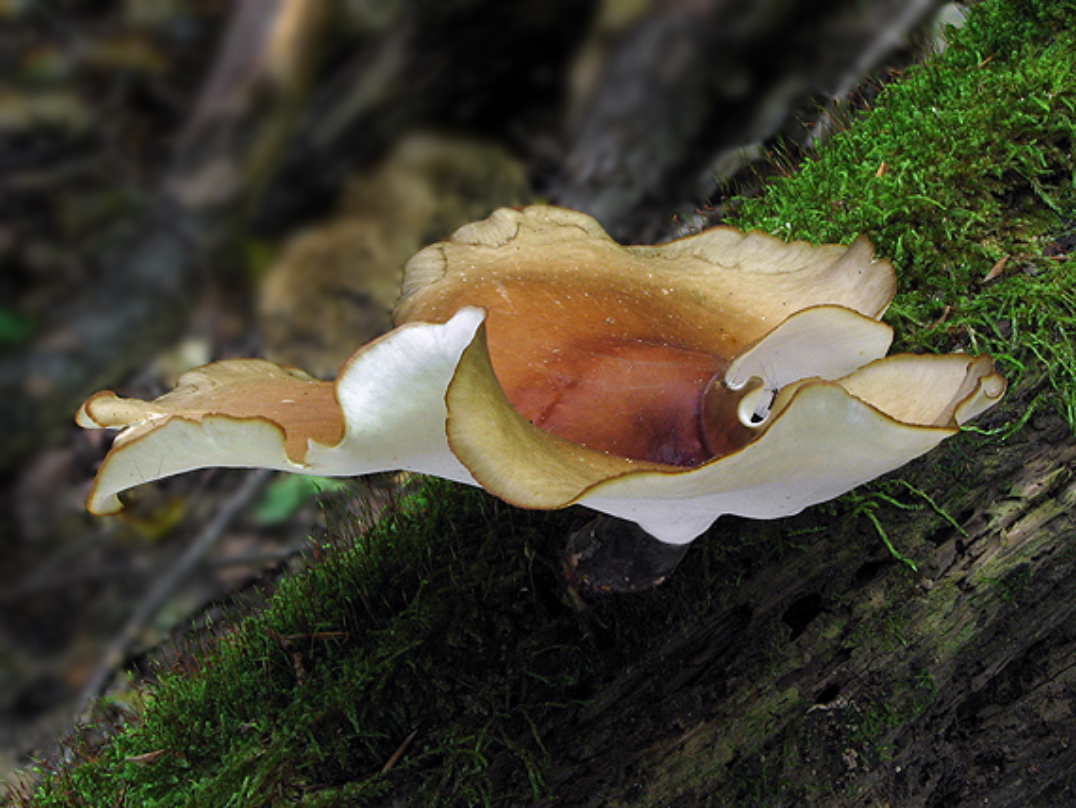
The twig at (170, 584) sits 31.0 cm from the camera.
Taking the spot at (1001, 633) as the reference, the spot at (418, 53) is farther away by 19.8 cm.
The distance between the lens and the mushroom at (591, 380) is 15.6 cm.
The spot at (773, 646) is at a depth of 17.2 cm.
Relative to the camera, the spot at (523, 527) sits at a depth of 18.3 cm.
The vector from the spot at (773, 646) to the twig at (170, 584) has a length of 20.0 cm.
Straight-line distance, the mushroom at (591, 380) to the spot at (523, 527): 3.8 cm.
